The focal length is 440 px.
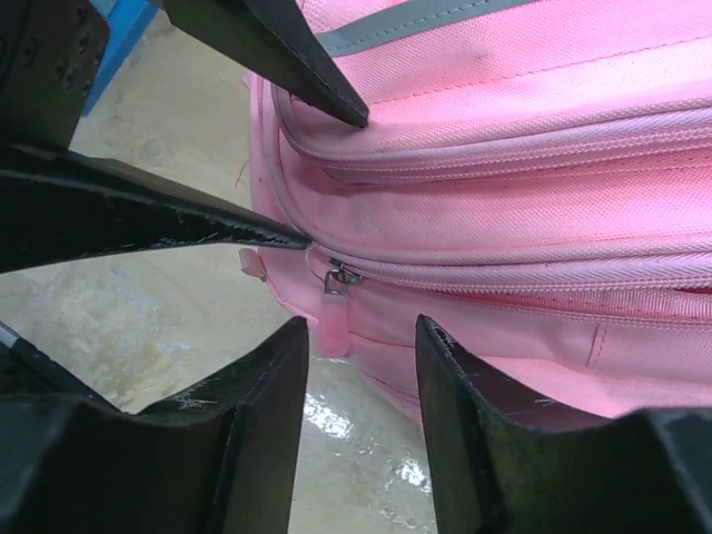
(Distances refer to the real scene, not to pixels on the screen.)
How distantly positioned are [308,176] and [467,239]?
2.63 inches

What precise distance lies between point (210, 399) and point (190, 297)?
0.26 metres

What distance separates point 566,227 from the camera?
113 millimetres

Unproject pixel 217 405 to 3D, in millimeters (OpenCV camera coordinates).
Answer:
(-25, 22, 74)

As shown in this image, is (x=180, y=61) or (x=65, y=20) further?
(x=180, y=61)

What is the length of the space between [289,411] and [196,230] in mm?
53

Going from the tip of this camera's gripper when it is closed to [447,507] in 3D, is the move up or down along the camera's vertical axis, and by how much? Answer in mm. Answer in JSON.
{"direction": "down", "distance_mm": 35}

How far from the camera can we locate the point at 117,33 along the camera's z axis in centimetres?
38.9

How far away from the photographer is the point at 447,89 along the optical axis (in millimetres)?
127

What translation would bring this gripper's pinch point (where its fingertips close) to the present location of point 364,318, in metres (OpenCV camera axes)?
(0.001, -0.001, 0.015)

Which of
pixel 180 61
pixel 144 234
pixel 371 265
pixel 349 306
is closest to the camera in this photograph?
pixel 144 234

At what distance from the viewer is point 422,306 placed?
15.1 cm

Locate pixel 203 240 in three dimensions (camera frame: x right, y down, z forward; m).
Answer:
(-0.043, -0.009, 0.117)

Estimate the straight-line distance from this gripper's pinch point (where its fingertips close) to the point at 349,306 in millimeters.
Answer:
17

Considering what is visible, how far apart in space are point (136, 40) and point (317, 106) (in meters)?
0.36

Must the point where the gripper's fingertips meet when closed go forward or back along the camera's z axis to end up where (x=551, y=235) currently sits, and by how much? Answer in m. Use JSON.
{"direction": "back", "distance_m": 0.035}

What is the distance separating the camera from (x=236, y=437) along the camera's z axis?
7.1cm

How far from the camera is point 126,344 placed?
12.61 inches

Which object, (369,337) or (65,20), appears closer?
(65,20)

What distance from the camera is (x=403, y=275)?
137 mm

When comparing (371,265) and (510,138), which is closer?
(510,138)

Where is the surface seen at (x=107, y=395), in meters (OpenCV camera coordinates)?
(-0.186, 0.088, 0.313)

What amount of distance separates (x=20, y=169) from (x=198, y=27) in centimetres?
6.9

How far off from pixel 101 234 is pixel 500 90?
0.10 meters

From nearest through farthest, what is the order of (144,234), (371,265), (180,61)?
(144,234)
(371,265)
(180,61)

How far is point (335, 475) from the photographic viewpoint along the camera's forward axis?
26.3cm

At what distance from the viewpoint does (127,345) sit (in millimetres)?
320
